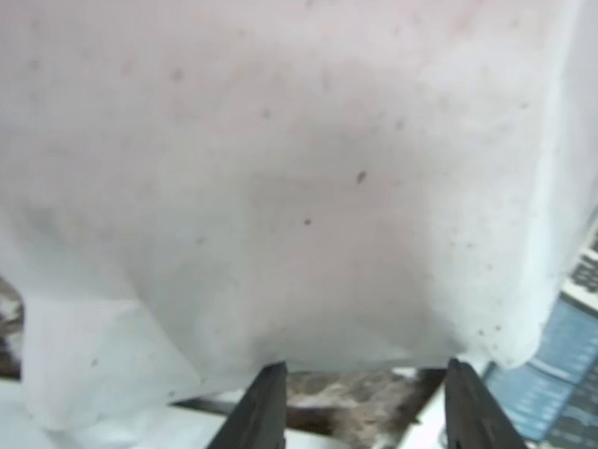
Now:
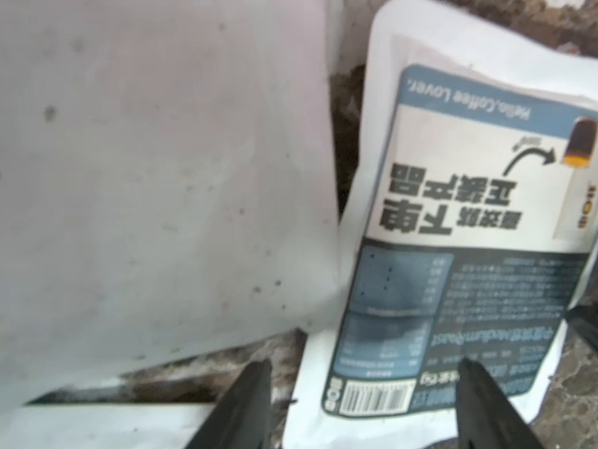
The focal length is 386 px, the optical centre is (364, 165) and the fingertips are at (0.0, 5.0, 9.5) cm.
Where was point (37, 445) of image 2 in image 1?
[184, 447]
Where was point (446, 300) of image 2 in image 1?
[592, 373]
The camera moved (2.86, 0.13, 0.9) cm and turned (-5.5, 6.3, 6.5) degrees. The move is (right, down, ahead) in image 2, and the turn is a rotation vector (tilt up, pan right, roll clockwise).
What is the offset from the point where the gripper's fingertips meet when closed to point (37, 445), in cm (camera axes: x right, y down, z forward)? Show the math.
Match in image 1: (184, 447)
Lens distortion: small
Without the rotation = (184, 447) rotated by (5.5, -6.3, -6.5) degrees = (175, 427)
Parallax in x = 175 - 37 = 138 px
Pixels from centre = 175 - 364 = -189 px
Depth = (focal length × move right - pixels from centre × move ahead) / parallax = (386 × 2.86 - (-189) × 0.9) / 138 = (1103.96 - (-170.1)) / 138 = 1274.06 / 138 = 9.2 cm
Right of the camera ≈ -7.8 cm
Down from the camera ≈ 6.3 cm
From the fingertips = (right, down, depth) - fingertips = (-7.8, 6.3, 9.2) - (0.0, 5.0, 9.5) = (-7.8, 1.3, -0.3) cm
Would closing now pinch that exact spot? no
